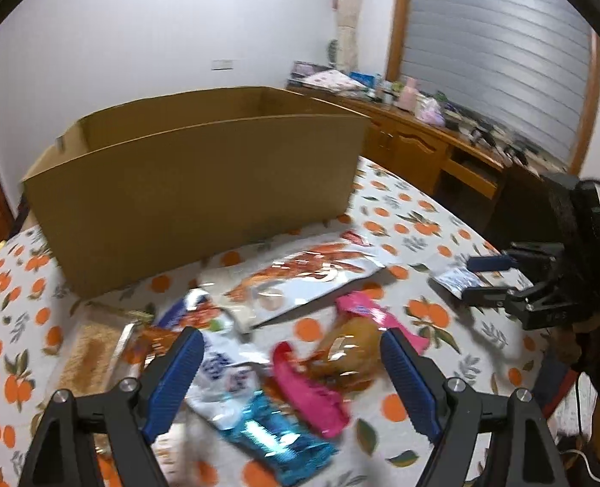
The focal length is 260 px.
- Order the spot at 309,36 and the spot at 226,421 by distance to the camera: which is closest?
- the spot at 226,421
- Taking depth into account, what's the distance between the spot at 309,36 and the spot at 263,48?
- approx. 0.47 m
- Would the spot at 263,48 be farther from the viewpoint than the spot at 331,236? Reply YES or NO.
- YES
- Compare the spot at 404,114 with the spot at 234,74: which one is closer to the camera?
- the spot at 404,114
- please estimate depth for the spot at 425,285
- approx. 0.24 m
